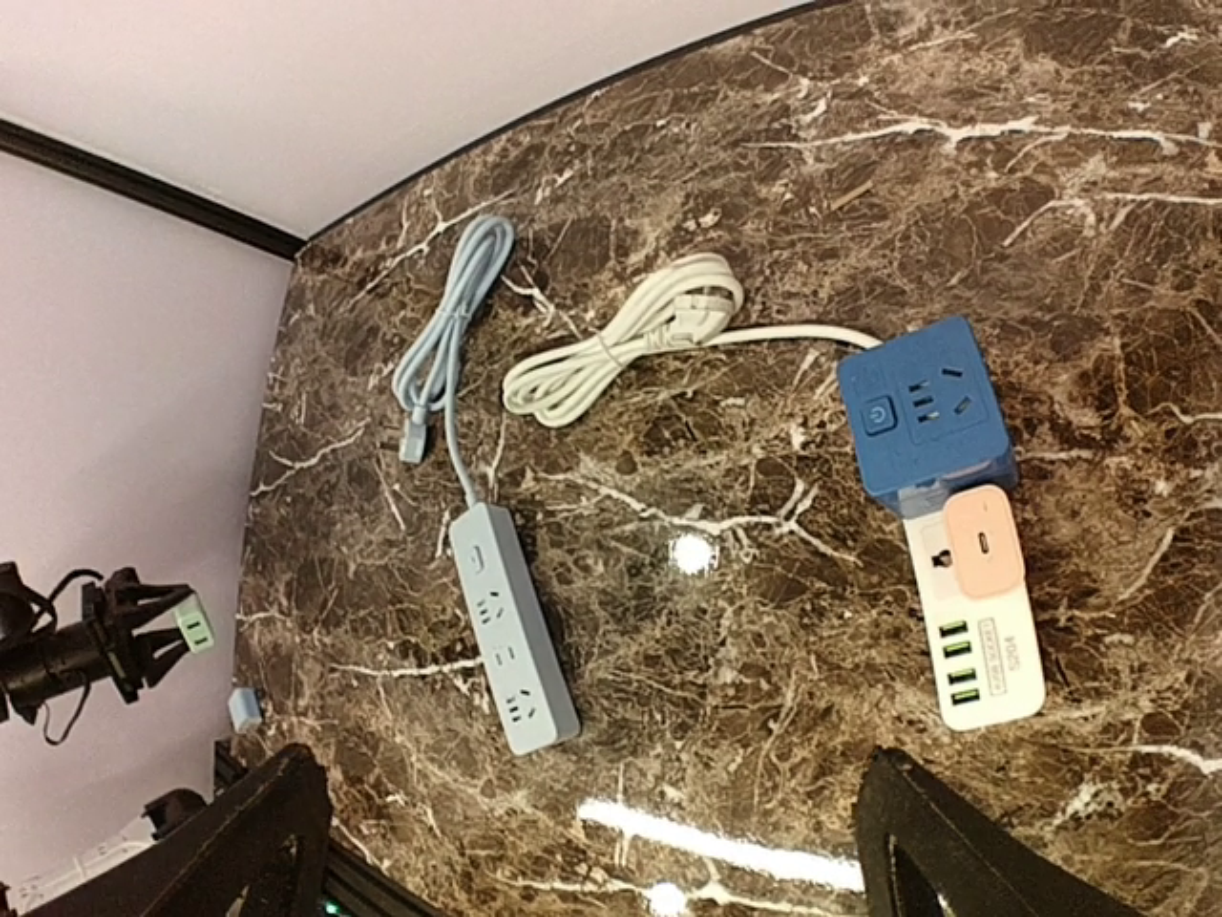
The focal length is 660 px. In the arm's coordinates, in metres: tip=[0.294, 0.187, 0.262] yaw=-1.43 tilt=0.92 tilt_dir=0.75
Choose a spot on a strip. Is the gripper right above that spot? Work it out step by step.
Strip: at (510, 627)
Going straight down, the gripper lands at: (905, 668)
Offset right in the image ≈ -0.240 m
Offset up in the image ≈ 0.029 m
Image right, in the arm's axes = (cos(yaw), sin(yaw)) = (cos(-1.43), sin(-1.43)) = (0.140, -0.990)
Image up, in the arm's axes = (-sin(yaw), cos(yaw)) = (0.990, 0.140)
Move = offset right × image right + offset up × image up = -0.240 × (0.140, -0.990) + 0.029 × (0.990, 0.140) = (-0.005, 0.242) m
Goal = tip + move = (0.294, 0.187) + (-0.005, 0.242) = (0.289, 0.429) m
Distance to move = √((-0.005)² + 0.242²) = 0.242 m
Lined up (within 0.02 m)? 0.242 ≥ 0.02, so no
